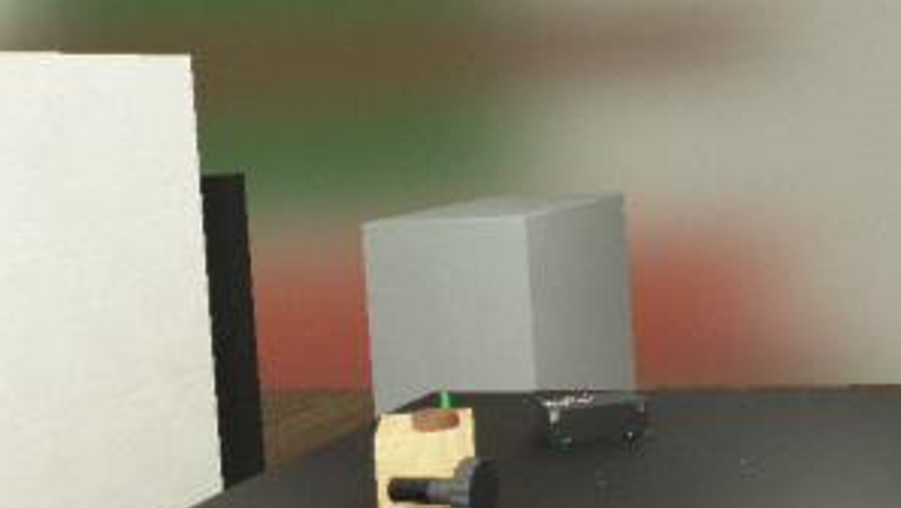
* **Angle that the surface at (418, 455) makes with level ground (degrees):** 90 degrees
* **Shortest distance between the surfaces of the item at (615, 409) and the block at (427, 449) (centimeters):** 11.4 cm
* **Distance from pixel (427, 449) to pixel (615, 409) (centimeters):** 24.8 cm
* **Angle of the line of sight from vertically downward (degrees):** 85 degrees
